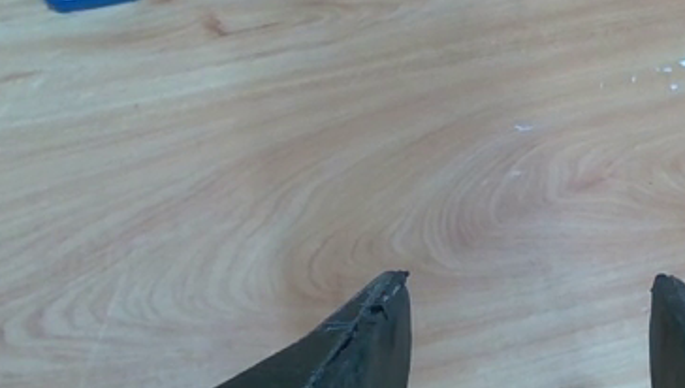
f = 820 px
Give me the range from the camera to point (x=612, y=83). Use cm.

The camera is 31.4 cm from point (x=612, y=83).

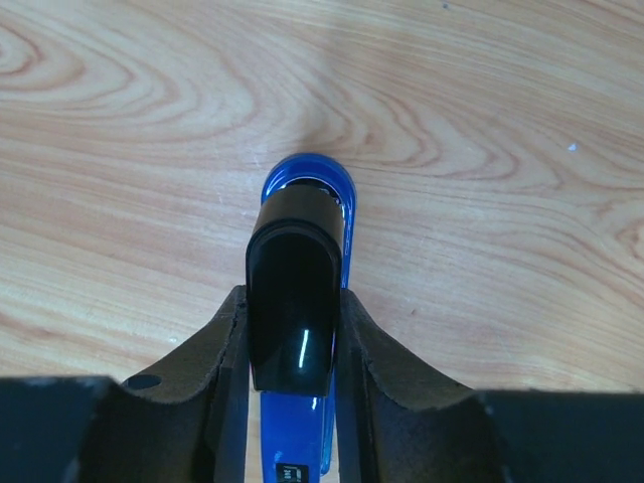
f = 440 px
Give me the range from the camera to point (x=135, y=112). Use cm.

The camera is 16.6 cm from point (x=135, y=112).

